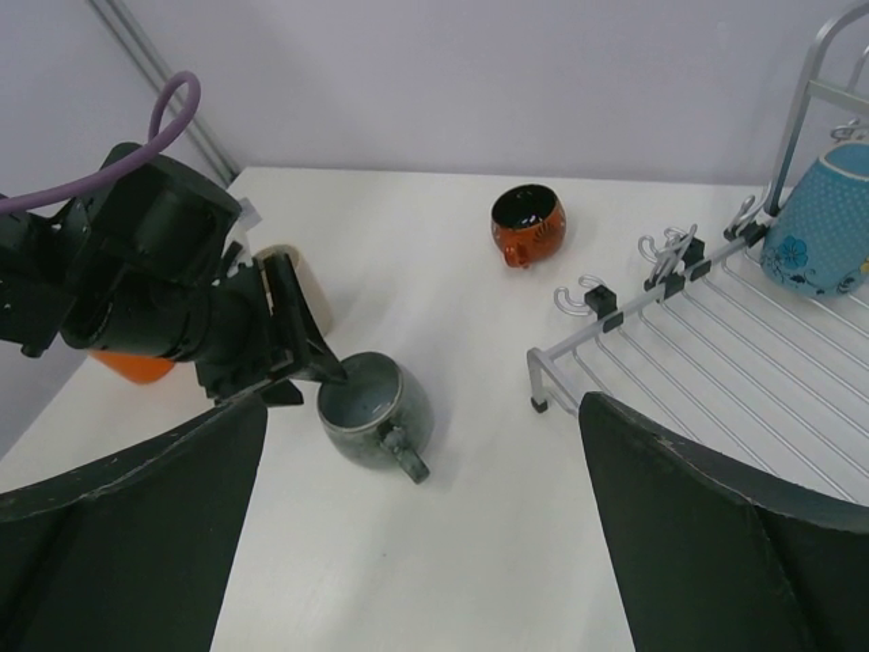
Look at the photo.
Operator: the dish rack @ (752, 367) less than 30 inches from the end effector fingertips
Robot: yes
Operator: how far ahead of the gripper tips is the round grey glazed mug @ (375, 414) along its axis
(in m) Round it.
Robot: approximately 0.16 metres
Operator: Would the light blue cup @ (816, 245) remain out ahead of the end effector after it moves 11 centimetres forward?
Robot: yes
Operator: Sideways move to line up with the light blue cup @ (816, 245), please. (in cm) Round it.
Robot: 30 centimetres to the right
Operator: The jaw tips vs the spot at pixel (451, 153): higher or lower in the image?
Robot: lower
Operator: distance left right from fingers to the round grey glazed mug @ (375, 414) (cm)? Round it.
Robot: 5 centimetres to the left
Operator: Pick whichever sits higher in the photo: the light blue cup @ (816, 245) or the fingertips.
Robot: the light blue cup @ (816, 245)
